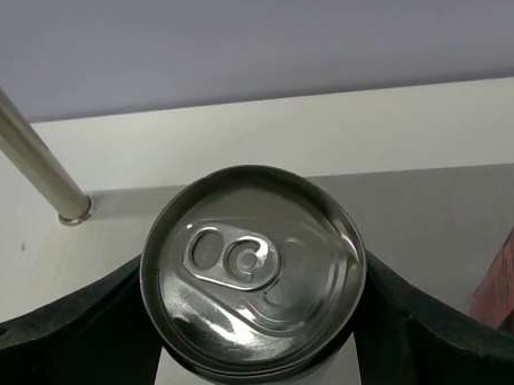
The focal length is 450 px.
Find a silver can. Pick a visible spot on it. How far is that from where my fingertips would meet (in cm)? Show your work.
Where the fingertips would meet: pixel (260, 257), depth ≈ 14.9 cm
Silver can: pixel (255, 269), depth ≈ 10.8 cm
Ahead = object depth - fingertip depth = 10.8 - 14.9 = -4.1 cm
Right of the fingertips ≈ 0.0 cm
Down from the fingertips ≈ -0.2 cm
Total distance = sqrt(ahead^2 + right^2 + down^2) = sqrt((-4.1)^2 + 0.0^2 + (-0.2)^2) = 4.1 cm
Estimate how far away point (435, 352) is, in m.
0.068
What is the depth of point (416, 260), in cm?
29.1
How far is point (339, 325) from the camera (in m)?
0.102
